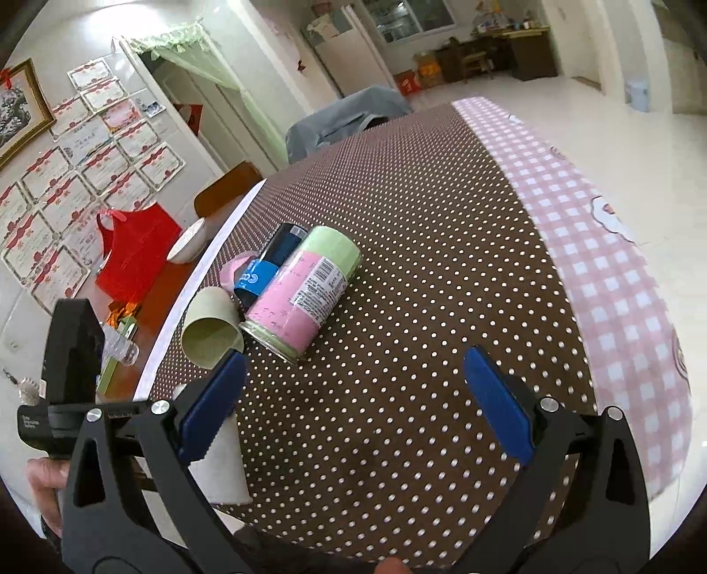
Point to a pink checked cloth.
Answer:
(610,274)

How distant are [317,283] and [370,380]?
0.10 meters

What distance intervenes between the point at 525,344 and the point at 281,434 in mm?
216

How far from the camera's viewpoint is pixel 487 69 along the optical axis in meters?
2.92

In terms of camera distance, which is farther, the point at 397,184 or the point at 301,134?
the point at 301,134

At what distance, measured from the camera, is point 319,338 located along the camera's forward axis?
26.9cm

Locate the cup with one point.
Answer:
(223, 464)

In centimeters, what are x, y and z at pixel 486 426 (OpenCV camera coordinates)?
(8.6, 10.1, 14.3)

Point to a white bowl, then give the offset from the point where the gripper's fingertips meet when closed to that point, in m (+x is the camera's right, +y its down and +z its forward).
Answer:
(188, 243), offset (-0.455, -0.117, 0.515)

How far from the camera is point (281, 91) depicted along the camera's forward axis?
1.92 metres

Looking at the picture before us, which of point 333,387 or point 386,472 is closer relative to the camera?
point 386,472

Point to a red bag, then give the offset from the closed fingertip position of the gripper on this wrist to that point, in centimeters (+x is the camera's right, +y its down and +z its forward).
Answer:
(133, 252), offset (-82.5, -11.4, 63.7)

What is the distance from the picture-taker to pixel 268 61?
171.0 centimetres

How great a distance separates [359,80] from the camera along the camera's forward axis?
3.04 m

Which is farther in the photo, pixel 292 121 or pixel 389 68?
pixel 389 68

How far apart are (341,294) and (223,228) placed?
1.853ft

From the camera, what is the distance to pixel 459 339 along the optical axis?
197 mm

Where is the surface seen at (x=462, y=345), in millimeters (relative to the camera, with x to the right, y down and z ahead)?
(82, 56, 192)

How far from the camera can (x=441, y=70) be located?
11.021ft

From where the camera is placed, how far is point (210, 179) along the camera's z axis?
1.45 m

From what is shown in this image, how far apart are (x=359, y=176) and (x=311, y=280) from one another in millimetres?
306
